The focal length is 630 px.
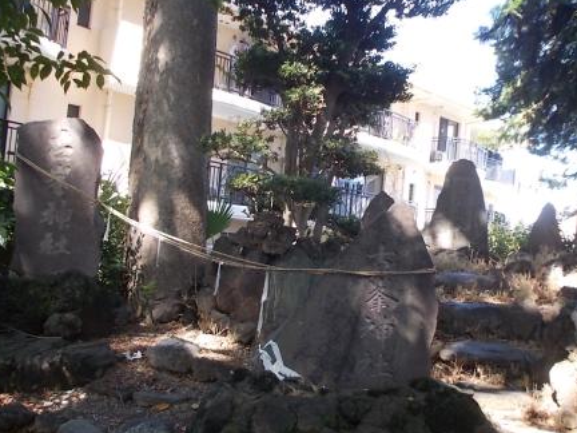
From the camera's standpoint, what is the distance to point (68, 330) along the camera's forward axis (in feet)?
17.3

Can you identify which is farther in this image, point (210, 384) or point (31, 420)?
point (210, 384)

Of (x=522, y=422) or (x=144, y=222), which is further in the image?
(x=144, y=222)

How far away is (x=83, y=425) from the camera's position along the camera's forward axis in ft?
11.9

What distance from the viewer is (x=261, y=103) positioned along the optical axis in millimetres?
16369

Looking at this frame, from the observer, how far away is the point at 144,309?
639 centimetres

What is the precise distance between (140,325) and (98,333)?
0.64 metres

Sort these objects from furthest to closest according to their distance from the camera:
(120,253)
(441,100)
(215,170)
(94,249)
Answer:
(441,100) > (215,170) > (120,253) > (94,249)

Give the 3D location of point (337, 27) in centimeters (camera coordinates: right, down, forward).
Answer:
(62, -244, 820)

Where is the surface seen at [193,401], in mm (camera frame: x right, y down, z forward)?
(-640, 1237, 4195)

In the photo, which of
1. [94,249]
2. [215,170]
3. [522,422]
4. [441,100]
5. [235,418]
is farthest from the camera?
[441,100]

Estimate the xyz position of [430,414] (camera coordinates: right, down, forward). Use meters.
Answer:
(0.78, 1.09, 3.50)

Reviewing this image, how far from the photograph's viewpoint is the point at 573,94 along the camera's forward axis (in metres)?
9.97

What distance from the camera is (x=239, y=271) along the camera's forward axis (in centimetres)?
608

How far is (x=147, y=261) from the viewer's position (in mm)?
6596

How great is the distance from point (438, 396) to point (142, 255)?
3.93 m

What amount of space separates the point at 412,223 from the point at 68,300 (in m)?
2.95

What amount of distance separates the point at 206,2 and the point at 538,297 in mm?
5305

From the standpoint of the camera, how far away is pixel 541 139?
11.7 m

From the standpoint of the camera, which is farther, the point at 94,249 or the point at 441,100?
the point at 441,100

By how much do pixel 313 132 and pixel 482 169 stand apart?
20534 millimetres

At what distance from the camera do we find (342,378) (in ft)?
14.0

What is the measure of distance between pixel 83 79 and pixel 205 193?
12.0 feet
